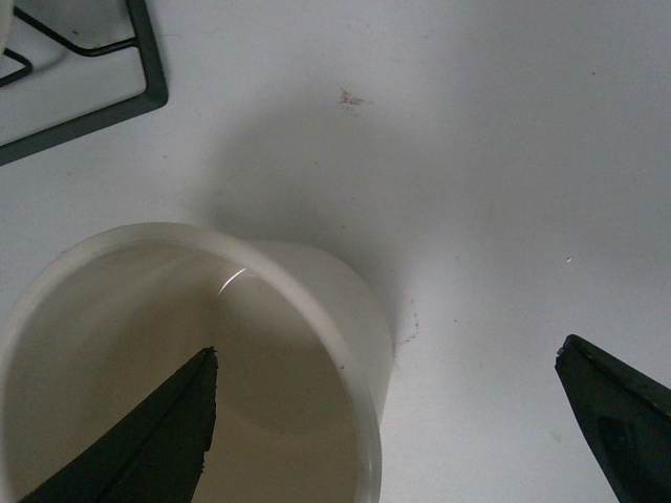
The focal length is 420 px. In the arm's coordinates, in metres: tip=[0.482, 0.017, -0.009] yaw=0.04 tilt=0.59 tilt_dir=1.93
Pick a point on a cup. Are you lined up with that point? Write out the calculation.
Cup: at (316, 304)
Going straight down, the gripper lands at: (369, 350)
Offset right in the picture: about -0.008 m
Offset up in the picture: about 0.012 m
Picture right, in the arm's axes = (cos(yaw), sin(yaw)) = (cos(0.04), sin(0.04)) = (0.999, 0.040)
Picture up, in the arm's axes = (-sin(yaw), cos(yaw)) = (-0.040, 0.999)
Move = offset right * picture right + offset up * picture up = -0.008 * (0.999, 0.040) + 0.012 * (-0.040, 0.999) = (-0.008, 0.012) m
Goal = tip + move = (0.482, 0.017) + (-0.008, 0.012) = (0.474, 0.029) m
Distance to move = sqrt((-0.008)^2 + 0.012^2) = 0.014 m
Lined up (within 0.02 m)? 0.014 < 0.02, so yes
